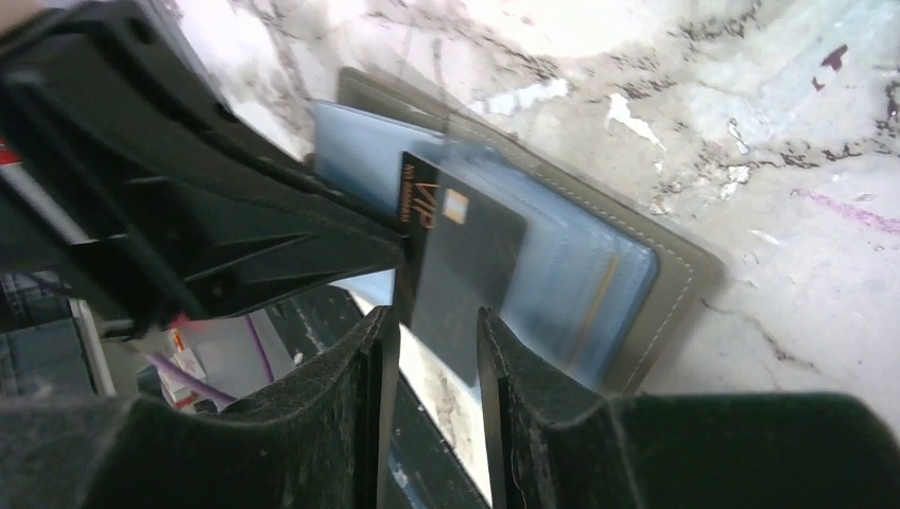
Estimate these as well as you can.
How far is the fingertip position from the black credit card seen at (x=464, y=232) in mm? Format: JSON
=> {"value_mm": 30}
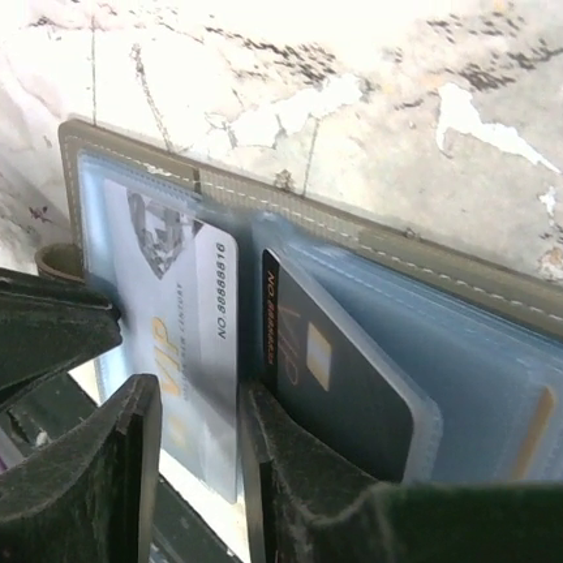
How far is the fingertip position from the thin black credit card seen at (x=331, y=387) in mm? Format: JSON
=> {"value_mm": 46}
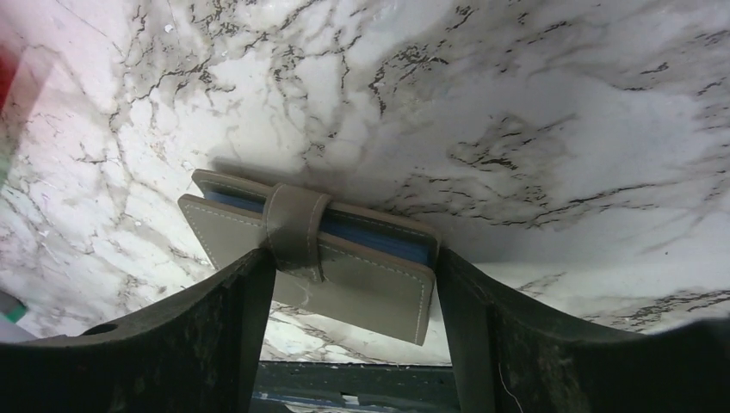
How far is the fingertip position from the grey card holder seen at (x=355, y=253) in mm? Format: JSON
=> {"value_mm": 23}
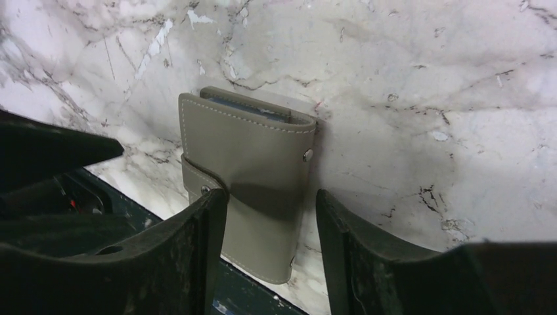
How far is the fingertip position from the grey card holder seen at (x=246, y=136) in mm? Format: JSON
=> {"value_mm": 34}
